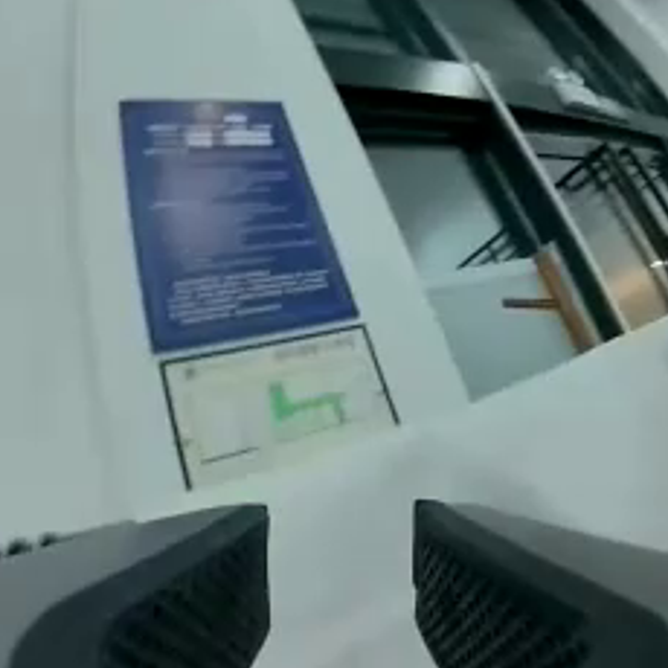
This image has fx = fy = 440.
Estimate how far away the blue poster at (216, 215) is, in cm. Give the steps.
True span ≈ 28.5 cm
Edges: (134, 230), (314, 198)
Span in the image = √((314 − 134)² + (230 − 198)²) = 183 px
Depth = focal length × true span / span in the image = 440 × 28.5 / 183 = 68.5 cm
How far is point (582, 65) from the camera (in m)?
2.86
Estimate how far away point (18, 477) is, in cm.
40.5
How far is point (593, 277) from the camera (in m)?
1.40
